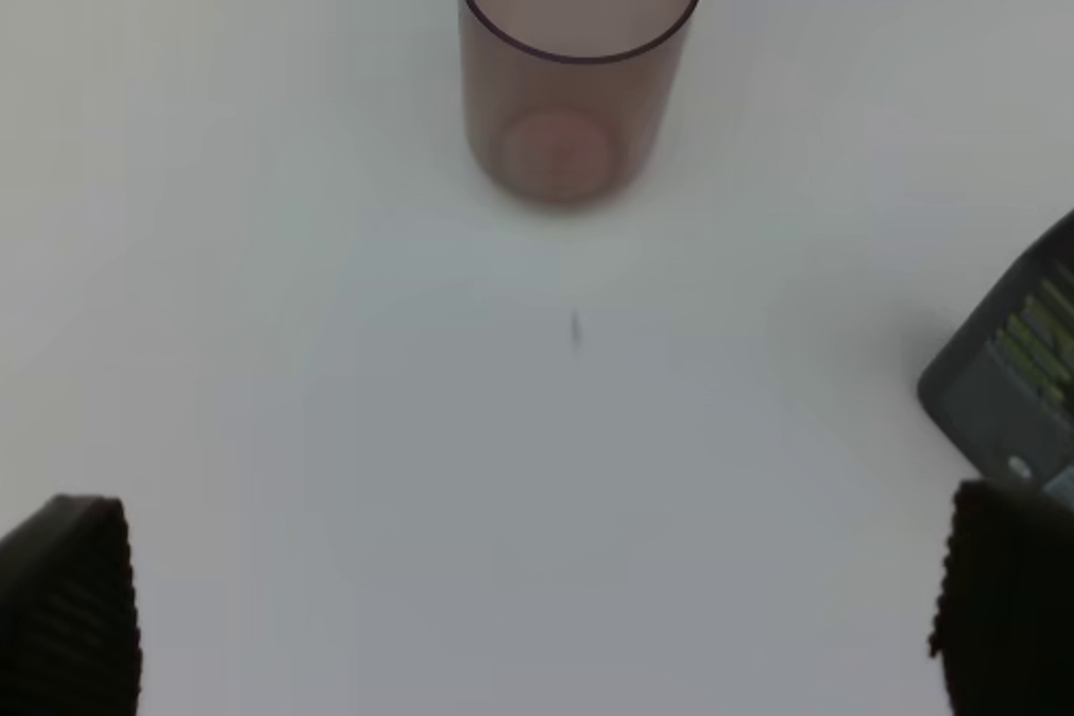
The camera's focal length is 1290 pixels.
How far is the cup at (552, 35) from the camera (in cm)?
36.3
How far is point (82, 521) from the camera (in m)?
0.104
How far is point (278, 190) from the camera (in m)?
0.436
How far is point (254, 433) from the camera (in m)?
0.395
